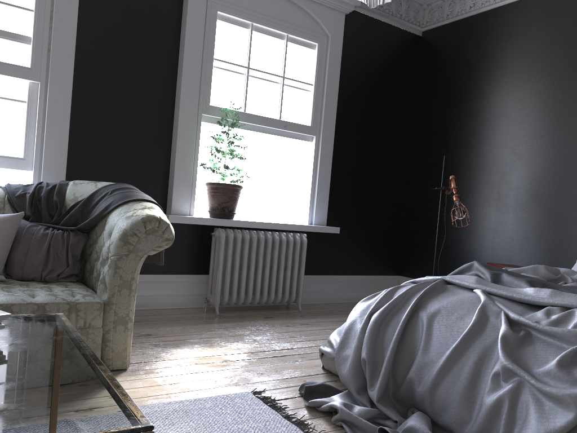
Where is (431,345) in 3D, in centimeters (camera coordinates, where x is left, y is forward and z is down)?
(-74, 258, 61)

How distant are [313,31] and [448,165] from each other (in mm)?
2248

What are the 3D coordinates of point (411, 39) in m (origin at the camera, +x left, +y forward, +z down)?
(-1.58, 6.41, -2.40)

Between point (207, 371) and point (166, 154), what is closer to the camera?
point (207, 371)

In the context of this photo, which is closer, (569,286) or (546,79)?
(569,286)

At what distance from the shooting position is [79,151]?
4330 millimetres

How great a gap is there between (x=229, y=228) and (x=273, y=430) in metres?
3.04

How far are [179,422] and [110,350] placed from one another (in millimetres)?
833

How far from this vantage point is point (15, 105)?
4.02 m

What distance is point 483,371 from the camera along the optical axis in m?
2.36

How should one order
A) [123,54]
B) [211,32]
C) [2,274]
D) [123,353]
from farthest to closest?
[211,32]
[123,54]
[2,274]
[123,353]

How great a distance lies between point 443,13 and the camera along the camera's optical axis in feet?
20.2

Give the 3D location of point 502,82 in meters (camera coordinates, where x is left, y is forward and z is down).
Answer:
(-2.35, 5.49, -1.58)

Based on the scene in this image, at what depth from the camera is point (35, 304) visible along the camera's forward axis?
8.95 ft

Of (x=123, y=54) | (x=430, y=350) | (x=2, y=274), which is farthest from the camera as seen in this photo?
(x=123, y=54)

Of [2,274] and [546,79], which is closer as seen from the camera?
[2,274]

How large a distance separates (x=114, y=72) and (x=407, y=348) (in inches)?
136

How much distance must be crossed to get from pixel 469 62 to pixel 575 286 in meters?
3.65

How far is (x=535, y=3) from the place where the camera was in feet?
17.1

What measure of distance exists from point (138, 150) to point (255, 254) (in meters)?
1.47

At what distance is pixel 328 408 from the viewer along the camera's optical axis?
253cm

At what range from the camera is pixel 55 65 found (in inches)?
160

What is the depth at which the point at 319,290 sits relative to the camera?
19.2 feet
